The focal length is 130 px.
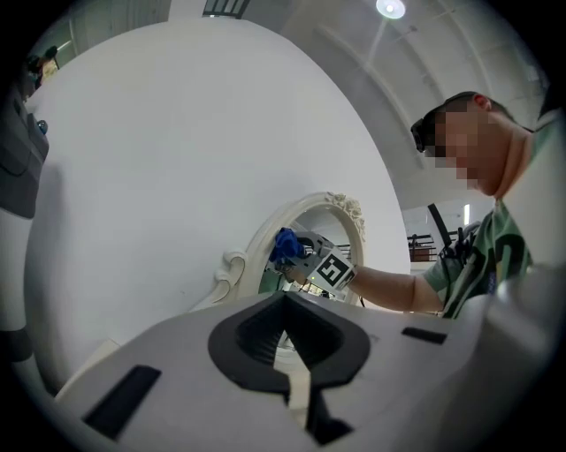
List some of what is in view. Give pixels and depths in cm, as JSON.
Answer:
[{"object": "cloth", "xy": [285, 245], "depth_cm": 33.5}]

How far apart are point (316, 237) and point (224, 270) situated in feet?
0.802

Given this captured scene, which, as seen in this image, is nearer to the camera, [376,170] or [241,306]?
[241,306]

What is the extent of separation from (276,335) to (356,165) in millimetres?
940

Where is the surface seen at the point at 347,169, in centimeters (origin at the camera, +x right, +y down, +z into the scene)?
(35.2, -31.0, 66.4)

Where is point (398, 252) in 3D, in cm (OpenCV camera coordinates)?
(108.7, 25.6, 102.1)

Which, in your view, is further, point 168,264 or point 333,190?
point 333,190

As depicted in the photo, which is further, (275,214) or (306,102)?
(306,102)

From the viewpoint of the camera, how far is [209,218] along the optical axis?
1.004 ft

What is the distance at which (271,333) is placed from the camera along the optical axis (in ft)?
0.277

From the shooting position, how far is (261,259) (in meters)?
0.319

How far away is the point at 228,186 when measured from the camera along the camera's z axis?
339mm

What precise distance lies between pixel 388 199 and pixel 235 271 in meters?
1.342

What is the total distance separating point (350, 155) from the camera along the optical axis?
725 mm

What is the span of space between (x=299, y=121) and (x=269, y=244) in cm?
58.2

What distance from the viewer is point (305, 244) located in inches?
13.93

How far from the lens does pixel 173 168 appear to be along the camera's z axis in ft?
0.891

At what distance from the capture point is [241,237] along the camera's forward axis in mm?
341
